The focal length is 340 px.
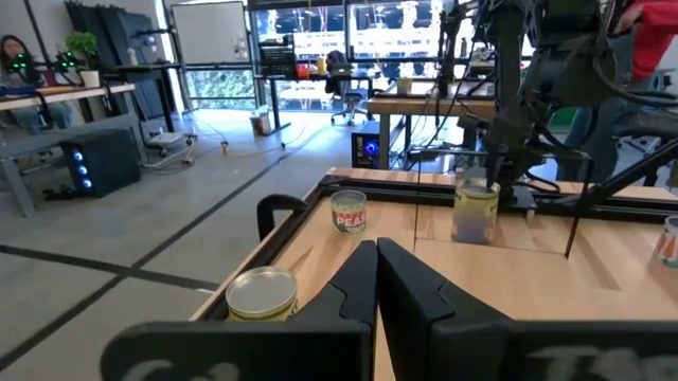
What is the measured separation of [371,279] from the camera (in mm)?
76

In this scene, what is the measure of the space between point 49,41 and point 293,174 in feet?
9.558

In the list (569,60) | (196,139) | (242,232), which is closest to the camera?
(569,60)

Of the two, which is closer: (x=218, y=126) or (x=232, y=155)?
(x=232, y=155)

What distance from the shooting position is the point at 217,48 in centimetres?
491.0

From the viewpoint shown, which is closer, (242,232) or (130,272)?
(130,272)

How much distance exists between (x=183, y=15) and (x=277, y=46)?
1818 mm

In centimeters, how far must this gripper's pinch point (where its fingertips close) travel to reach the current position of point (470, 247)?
41.6

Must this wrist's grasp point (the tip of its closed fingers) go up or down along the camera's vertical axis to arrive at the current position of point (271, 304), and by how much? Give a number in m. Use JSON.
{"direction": "down", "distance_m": 0.085}

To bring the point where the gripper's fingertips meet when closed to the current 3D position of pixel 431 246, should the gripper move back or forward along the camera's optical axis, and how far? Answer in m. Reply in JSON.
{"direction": "forward", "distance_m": 0.386}

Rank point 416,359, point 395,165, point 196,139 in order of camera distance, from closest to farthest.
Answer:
point 416,359 → point 395,165 → point 196,139

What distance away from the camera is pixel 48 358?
1.411 meters

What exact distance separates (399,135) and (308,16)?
2505 mm

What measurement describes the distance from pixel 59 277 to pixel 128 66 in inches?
102.87

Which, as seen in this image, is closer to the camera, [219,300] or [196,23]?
[219,300]

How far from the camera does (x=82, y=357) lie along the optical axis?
1404mm

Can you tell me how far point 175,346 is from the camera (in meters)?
0.036

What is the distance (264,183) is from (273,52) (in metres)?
1.907

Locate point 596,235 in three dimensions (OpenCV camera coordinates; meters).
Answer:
(0.438, 0.071, 0.584)

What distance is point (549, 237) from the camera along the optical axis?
1.910 ft

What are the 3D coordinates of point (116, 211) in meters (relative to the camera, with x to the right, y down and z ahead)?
(-1.794, 0.134, 2.696)

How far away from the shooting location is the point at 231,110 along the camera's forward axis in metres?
5.271

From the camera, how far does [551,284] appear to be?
405mm

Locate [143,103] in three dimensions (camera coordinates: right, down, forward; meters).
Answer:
(-2.380, -1.091, 4.075)

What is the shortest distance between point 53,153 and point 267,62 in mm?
2379

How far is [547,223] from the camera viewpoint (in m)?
0.625

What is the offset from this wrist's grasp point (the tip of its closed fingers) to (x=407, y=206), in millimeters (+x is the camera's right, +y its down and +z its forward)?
(123, 7, 597)
